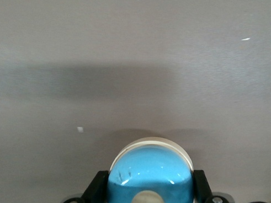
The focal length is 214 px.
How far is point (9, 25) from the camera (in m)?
0.181
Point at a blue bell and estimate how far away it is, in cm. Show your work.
Position in the image: (150, 181)
Endpoints: (107, 185), (193, 185)
Apparent span = 193 - 107 = 86 px
True span ≈ 5.5 cm
Depth = focal length * true span / apparent span = 214 * 5.5 / 86 = 13.7 cm
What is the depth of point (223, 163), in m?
0.199
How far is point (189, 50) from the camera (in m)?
0.186
